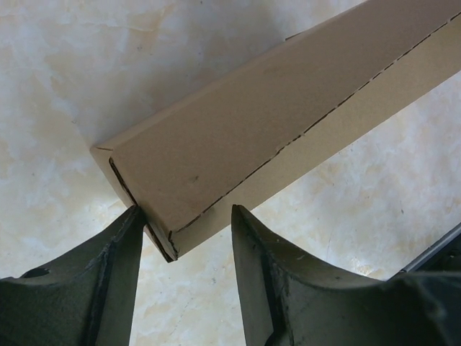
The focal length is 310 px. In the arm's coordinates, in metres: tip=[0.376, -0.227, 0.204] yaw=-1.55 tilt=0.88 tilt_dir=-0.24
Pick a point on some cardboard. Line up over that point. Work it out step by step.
Cardboard: pixel (208, 158)
Going straight down, the gripper lands at: (187, 213)
Gap right in the image ≈ 0.011 m
Gap up in the image ≈ 0.027 m
Image right, in the arm's axes = (cos(yaw), sin(yaw)) = (cos(-1.55), sin(-1.55)) = (0.021, -1.000)
Image up, in the arm's axes = (-sin(yaw), cos(yaw)) = (1.000, 0.021)
Move = gap right × image right + gap up × image up = 0.011 × (0.021, -1.000) + 0.027 × (1.000, 0.021) = (0.027, -0.010) m
Target = tip + move = (0.376, -0.227) + (0.027, -0.010) = (0.403, -0.237) m
Length of the move = √(0.027² + (-0.010)²) = 0.029 m
Lined up before the move (within 0.02 m)? 0.029 ≥ 0.02, so no
